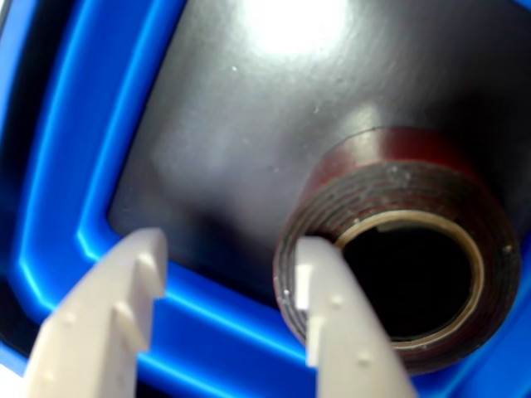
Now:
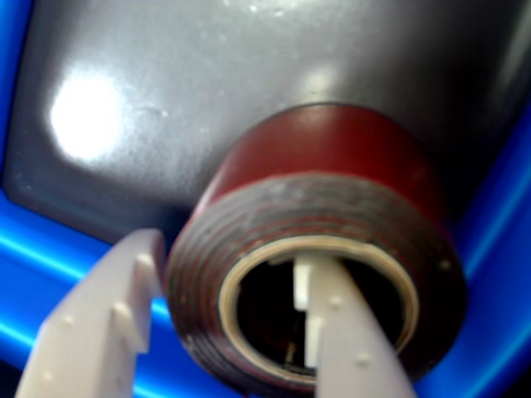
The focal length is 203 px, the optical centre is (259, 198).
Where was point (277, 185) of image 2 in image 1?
moved
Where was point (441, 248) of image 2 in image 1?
moved
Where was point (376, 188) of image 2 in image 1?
moved
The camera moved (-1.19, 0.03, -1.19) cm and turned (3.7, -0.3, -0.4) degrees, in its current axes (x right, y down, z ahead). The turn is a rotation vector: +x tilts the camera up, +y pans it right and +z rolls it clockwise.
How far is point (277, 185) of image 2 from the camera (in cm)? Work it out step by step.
Same point in image 1: it moved, so can't triangulate
Depth by eye ~ 7.4 cm
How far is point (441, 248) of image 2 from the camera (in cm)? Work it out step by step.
Same point in image 1: it moved, so can't triangulate
Depth by eye ~ 7.4 cm
